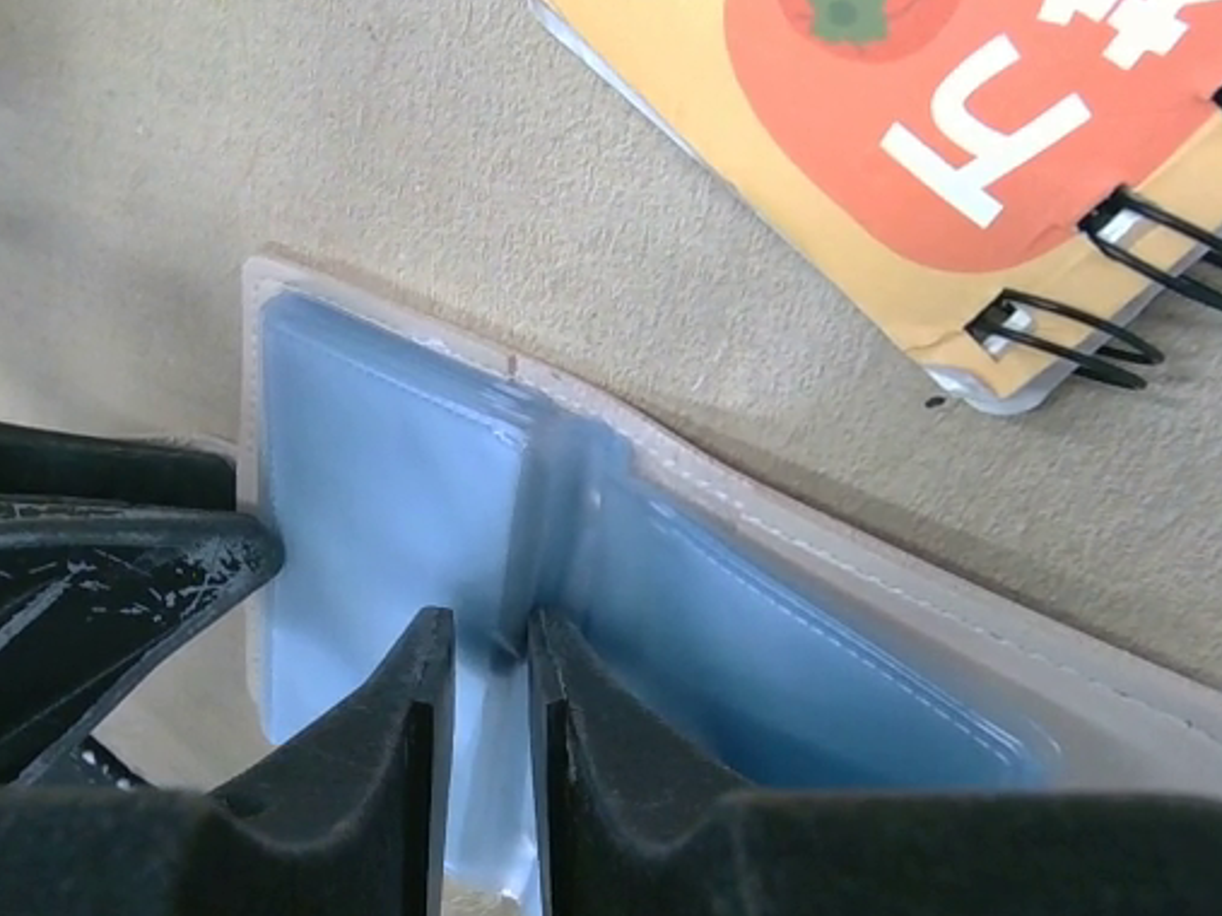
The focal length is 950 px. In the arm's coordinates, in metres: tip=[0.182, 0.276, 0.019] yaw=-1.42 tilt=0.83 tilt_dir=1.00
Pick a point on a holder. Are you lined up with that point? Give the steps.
Holder: pixel (796, 635)
Going straight down, the gripper lands at: (490, 626)
Gap right in the image ≈ 0.049 m
Gap up in the image ≈ 0.015 m
Image right, in the arm's axes = (cos(yaw), sin(yaw)) = (cos(-1.42), sin(-1.42)) = (0.150, -0.989)
Image up, in the arm's axes = (-sin(yaw), cos(yaw)) = (0.989, 0.150)
Move = gap right × image right + gap up × image up = 0.049 × (0.150, -0.989) + 0.015 × (0.989, 0.150) = (0.022, -0.046) m
Target = tip + move = (0.182, 0.276) + (0.022, -0.046) = (0.204, 0.230) m
Length of the move = √(0.022² + (-0.046)²) = 0.051 m
Lined up (within 0.02 m)? 0.051 ≥ 0.02, so no
